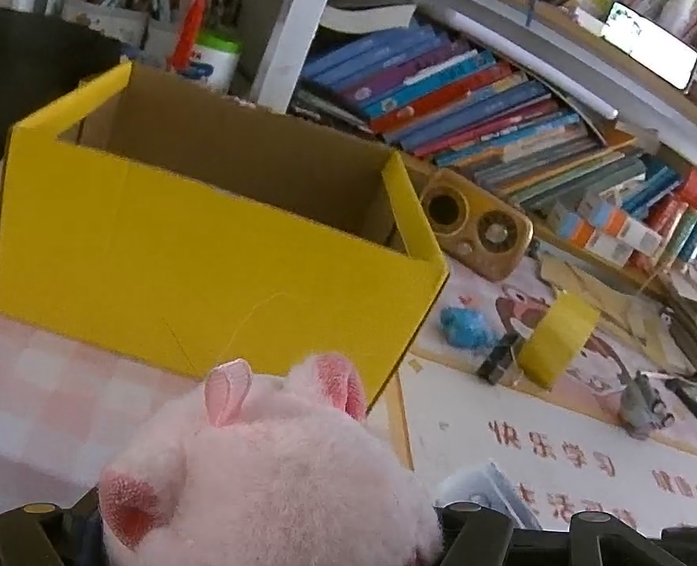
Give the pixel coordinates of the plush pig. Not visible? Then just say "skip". <269, 503>
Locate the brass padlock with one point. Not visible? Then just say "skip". skip
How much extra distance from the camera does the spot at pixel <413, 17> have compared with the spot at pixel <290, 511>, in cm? 69
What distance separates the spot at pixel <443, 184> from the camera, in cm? 66
